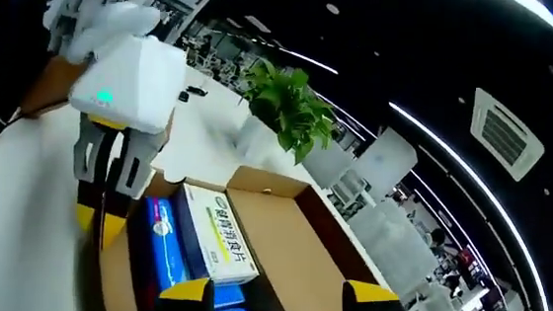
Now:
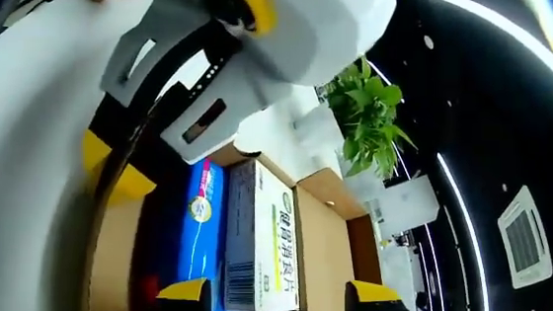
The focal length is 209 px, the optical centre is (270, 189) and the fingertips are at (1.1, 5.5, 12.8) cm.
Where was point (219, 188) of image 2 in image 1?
[169, 210]
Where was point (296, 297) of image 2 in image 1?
[252, 265]
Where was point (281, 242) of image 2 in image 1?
[222, 229]
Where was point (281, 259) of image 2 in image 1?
[226, 240]
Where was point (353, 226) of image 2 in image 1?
[302, 200]
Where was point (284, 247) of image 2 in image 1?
[226, 232]
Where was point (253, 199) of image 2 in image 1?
[188, 209]
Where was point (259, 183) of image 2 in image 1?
[190, 197]
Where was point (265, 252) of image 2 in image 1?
[207, 238]
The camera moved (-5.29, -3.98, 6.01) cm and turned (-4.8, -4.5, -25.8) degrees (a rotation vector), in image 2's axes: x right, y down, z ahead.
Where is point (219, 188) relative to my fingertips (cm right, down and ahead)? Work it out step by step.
In image 1: (169, 210)
Lens distortion: small
Without the rotation = (169, 210) rotated by (4.8, 4.5, 25.8) degrees = (192, 152)
Disparity in y = 152 - 188 = -36 px
Pixels from centre = 152 - 189 = -37 px
Depth = (focal length × move down - pixels from centre × move ahead) / disparity = (209 × (-3.98) - (-37) × 6.01) / (-36) = (-831.82 - (-222.37)) / (-36) = -609.45 / (-36) = 16.9 cm
Right of the camera = (x - centre x) × depth / focal length = (219 - 270) × 16.9 / 209 = -4.1 cm
Down from the camera = (y - centre y) × depth / focal length = (188 - 189) × 16.9 / 209 = -0.1 cm
Offset = (right, down, depth) - fingertips = (-4.1, -0.1, 16.9) - (1.1, 5.5, 12.8) = (-5.2, -5.6, 4.1) cm
Between the fingers? no
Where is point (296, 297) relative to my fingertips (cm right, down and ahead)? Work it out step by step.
In image 1: (252, 265)
Lens distortion: too large to triangulate
Depth by eye ≈ 15.5 cm
Right of the camera ≈ 2.1 cm
Down from the camera ≈ 8.9 cm
Offset = (right, down, depth) - fingertips = (2.1, 8.9, 15.5) - (1.1, 5.5, 12.8) = (1.0, 3.4, 2.7) cm
Between the fingers? no
